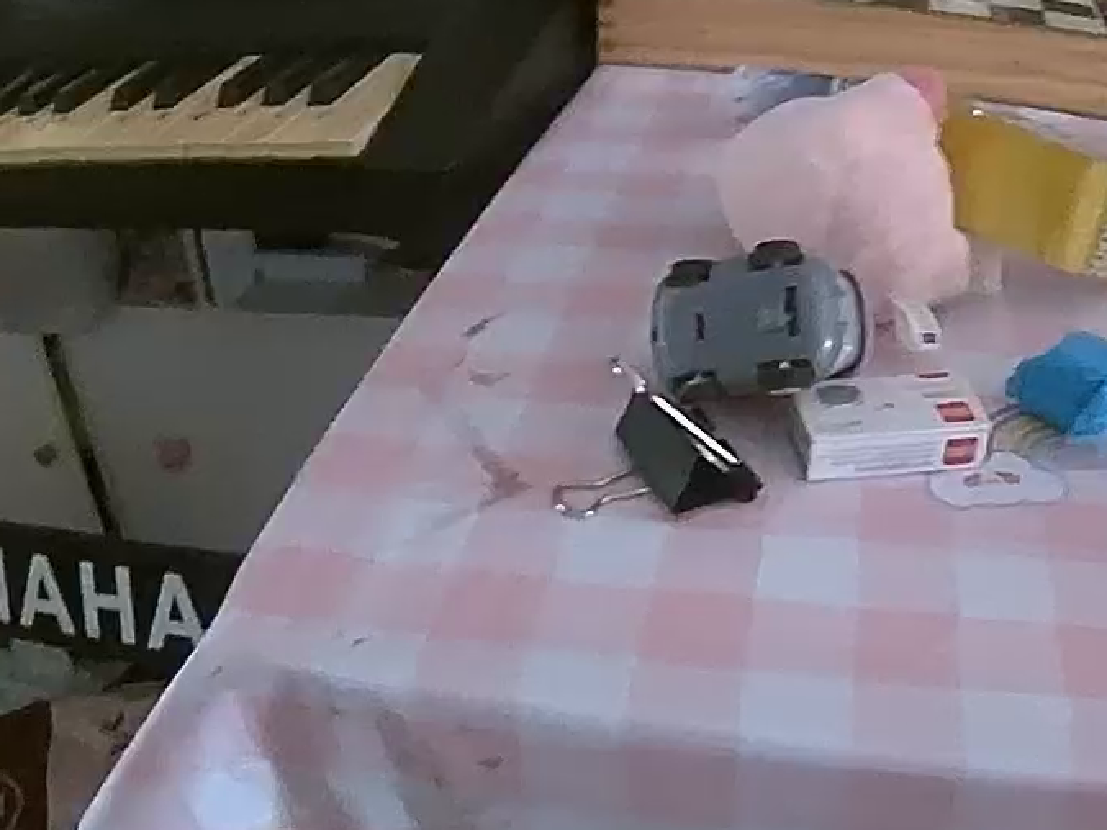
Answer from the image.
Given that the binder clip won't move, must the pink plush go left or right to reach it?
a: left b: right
a
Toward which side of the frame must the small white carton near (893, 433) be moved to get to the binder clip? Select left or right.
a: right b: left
b
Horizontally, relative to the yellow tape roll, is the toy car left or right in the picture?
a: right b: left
b
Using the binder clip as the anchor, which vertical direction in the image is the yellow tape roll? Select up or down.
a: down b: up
b
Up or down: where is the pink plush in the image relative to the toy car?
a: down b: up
b
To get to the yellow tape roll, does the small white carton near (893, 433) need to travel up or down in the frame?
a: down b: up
b
